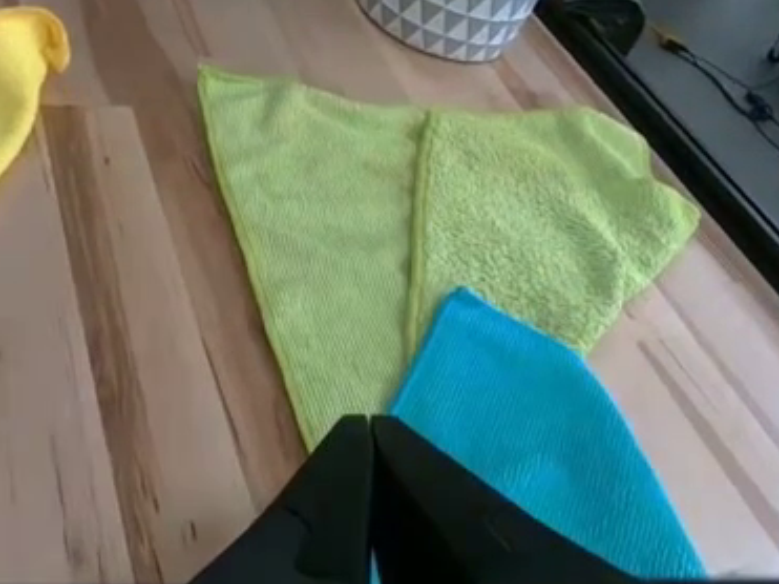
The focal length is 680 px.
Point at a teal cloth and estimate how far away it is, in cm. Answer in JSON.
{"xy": [500, 398], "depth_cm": 29.9}
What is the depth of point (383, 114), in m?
0.41
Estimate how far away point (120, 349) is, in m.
0.27
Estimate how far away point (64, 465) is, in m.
0.23
